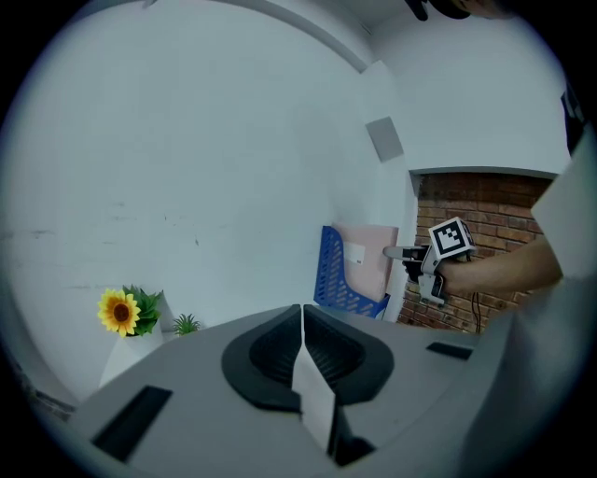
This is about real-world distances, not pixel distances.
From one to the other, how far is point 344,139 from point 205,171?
0.556 meters

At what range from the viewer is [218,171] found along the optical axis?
0.309 metres

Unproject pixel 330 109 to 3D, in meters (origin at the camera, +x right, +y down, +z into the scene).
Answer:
(0.133, -0.540, 0.467)

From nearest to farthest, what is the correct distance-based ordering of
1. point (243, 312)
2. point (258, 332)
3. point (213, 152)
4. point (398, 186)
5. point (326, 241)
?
point (258, 332) → point (213, 152) → point (243, 312) → point (326, 241) → point (398, 186)

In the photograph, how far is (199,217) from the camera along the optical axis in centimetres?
30.0

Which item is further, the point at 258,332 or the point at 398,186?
the point at 398,186

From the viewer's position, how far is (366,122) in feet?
1.926

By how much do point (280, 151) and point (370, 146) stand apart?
0.559 meters

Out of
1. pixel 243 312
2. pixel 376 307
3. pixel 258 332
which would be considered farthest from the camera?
pixel 243 312

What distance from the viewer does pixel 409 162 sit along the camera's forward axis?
23.49 inches

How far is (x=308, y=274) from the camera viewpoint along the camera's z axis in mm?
505

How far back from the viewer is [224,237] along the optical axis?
0.340 m

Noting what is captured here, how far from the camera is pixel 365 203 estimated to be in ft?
2.115

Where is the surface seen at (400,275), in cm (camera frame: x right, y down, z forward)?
(59.5, 22.7, 70.7)

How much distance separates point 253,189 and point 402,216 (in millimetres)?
713

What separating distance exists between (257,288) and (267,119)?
1.700 feet

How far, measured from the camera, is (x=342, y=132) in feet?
1.695

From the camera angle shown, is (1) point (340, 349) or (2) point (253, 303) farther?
(2) point (253, 303)

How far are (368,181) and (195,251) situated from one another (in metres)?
0.771

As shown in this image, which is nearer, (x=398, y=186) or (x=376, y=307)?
(x=376, y=307)

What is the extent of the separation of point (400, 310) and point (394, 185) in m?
0.797

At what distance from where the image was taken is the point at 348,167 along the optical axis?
0.554m

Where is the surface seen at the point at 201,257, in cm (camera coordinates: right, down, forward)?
(-24.8, 5.0, 31.2)
